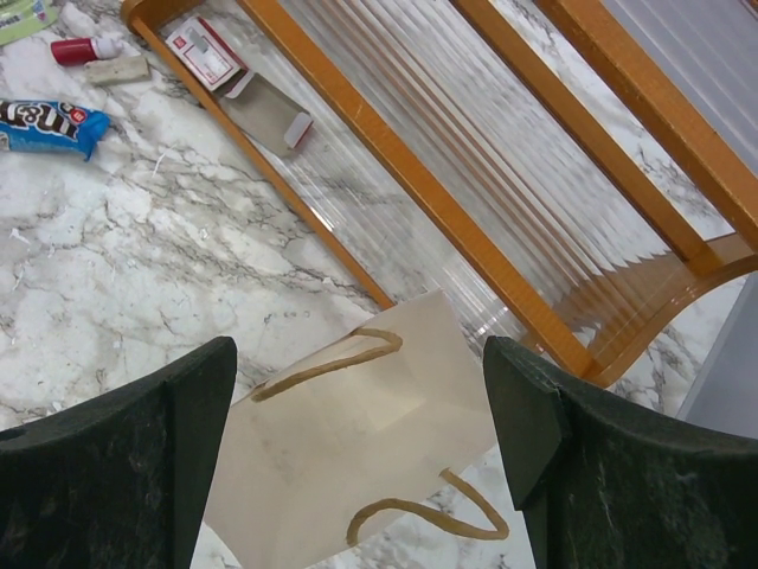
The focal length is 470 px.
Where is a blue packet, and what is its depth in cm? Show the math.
Pixel: (32, 125)
Edge pixels: (50, 150), (56, 102)
Size in pixels = sqrt((56 - 50)**2 + (150 - 102)**2) = 48 px
Actual size ~ 4.2 cm
Depth = focal length * actual size / size in pixels = 470 * 4.2 / 48 = 41.1 cm
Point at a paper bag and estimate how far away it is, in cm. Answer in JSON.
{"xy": [348, 439], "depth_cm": 42.4}
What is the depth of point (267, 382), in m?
0.406
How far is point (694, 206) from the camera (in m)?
0.524
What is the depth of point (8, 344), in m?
0.392
